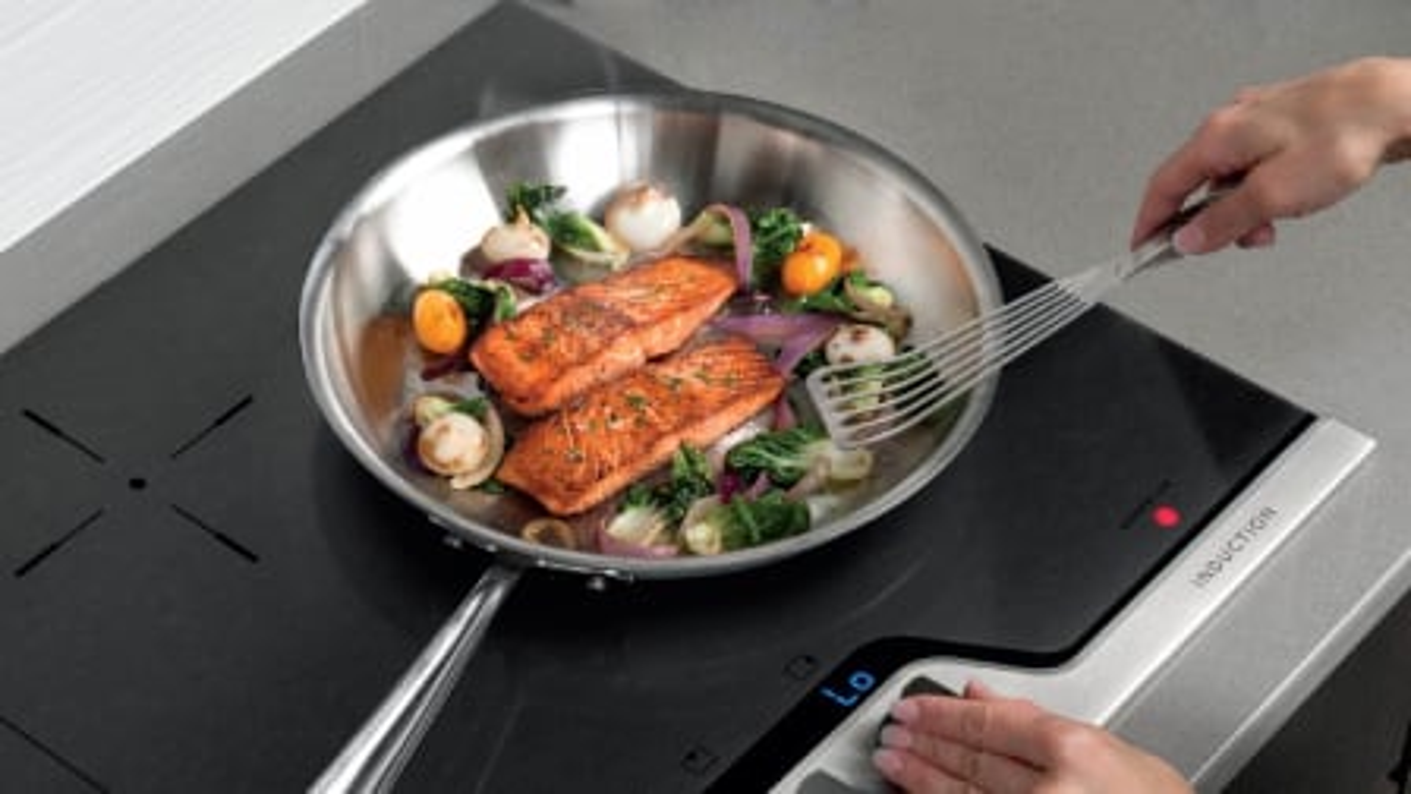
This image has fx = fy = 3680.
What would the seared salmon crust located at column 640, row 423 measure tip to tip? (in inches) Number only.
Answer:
4.8
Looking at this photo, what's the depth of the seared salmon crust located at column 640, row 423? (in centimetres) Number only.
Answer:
155.9
